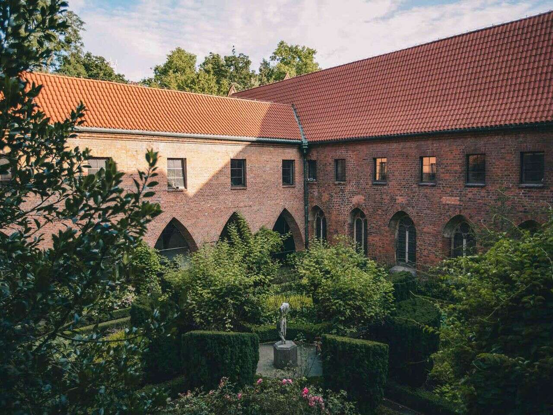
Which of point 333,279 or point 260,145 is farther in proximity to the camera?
point 260,145

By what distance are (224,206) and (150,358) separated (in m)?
9.18

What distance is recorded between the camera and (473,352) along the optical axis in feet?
16.5

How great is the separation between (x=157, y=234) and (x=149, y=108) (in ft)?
17.3

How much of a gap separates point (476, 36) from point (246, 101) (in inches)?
421

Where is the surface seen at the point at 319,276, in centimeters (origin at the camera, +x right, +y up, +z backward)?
(124, -200, -1219)

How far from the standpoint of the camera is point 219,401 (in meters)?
8.18

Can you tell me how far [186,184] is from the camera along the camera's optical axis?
17.6 meters

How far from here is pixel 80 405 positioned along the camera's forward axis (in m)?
3.08

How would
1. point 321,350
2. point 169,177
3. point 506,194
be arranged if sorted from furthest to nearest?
point 169,177 → point 506,194 → point 321,350

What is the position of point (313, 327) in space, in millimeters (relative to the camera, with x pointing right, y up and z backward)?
(1071, -3503, -12289)

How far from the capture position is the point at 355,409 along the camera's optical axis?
937cm

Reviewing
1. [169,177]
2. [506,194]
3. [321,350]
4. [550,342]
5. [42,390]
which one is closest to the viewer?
[42,390]

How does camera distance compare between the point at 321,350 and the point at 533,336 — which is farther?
the point at 321,350

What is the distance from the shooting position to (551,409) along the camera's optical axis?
381 cm

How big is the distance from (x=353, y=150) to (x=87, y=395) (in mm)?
17667

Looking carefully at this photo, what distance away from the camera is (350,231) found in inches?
794

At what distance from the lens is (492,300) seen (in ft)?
16.4

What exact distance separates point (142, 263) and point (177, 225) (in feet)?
9.12

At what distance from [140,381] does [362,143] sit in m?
17.1

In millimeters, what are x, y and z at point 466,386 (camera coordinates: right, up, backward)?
(2119, -1993, -4676)

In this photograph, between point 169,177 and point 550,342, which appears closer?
point 550,342

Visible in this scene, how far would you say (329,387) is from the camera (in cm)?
979
